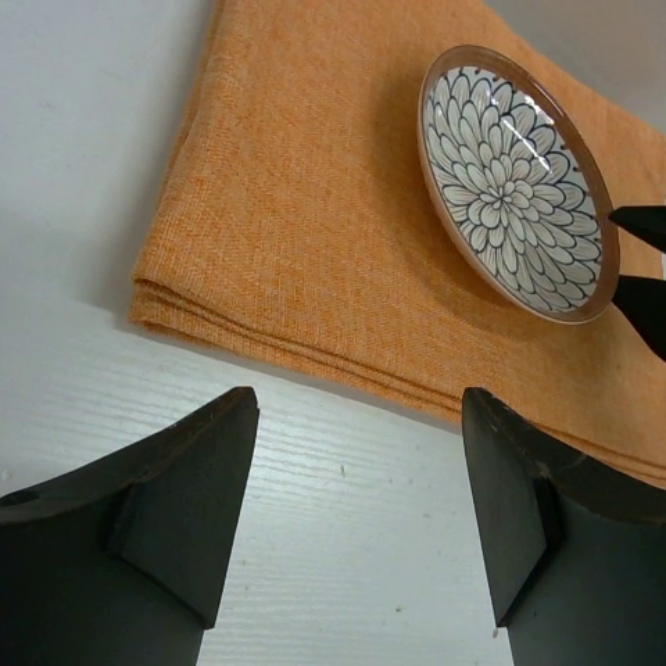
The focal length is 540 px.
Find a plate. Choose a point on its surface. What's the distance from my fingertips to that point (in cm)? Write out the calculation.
Where the fingertips would meet: pixel (366, 400), depth ≈ 14.9 cm
Plate: pixel (512, 176), depth ≈ 40.9 cm
Ahead = object depth − fingertip depth = 40.9 − 14.9 = 26.0 cm
Right of the fingertips ≈ 10.0 cm
Down from the fingertips ≈ -14.0 cm
Total distance = √(ahead² + right² + down²) = √(26.0² + 10.0² + (-14.0)²) = 31.2 cm
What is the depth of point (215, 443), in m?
0.112
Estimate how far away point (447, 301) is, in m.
0.333
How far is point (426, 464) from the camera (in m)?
0.299
